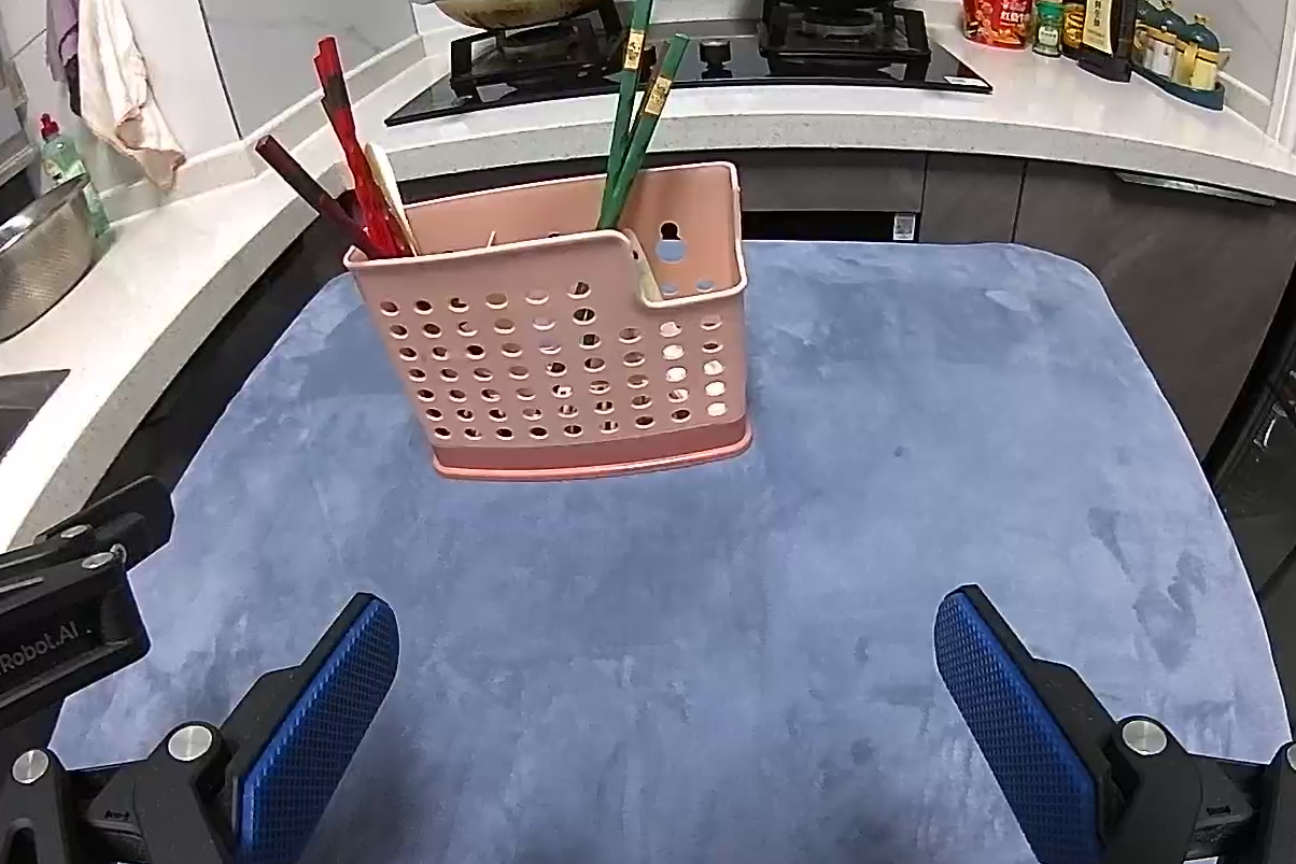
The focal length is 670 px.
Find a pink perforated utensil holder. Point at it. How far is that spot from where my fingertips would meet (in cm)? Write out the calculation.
Where the fingertips would meet: at (674, 599), depth: about 12.9 cm
Pink perforated utensil holder: at (523, 335), depth: about 30.4 cm
Ahead = object depth - fingertip depth = 30.4 - 12.9 = 17.5 cm
Right of the fingertips: about -6.8 cm
Down from the fingertips: about -7.4 cm
Straight-line distance = sqrt(ahead^2 + right^2 + down^2) = sqrt(17.5^2 + (-6.8)^2 + (-7.4)^2) = 20.2 cm
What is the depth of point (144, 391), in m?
0.424
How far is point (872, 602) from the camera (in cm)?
29.4
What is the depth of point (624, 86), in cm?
27.7
